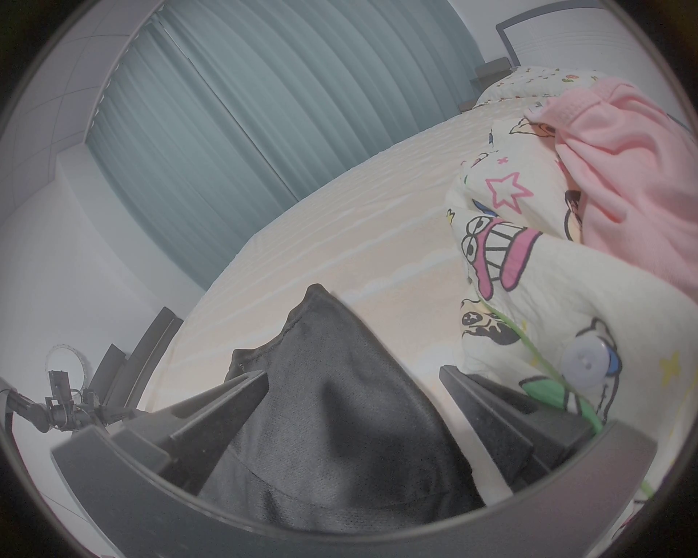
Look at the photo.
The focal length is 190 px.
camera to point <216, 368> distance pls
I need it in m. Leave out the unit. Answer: 0.211
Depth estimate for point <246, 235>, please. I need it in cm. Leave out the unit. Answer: 153.0
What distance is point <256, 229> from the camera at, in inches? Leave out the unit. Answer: 58.7
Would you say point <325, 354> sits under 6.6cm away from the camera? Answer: no
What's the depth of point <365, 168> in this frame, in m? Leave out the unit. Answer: 0.666
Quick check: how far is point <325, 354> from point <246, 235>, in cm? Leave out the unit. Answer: 172.9
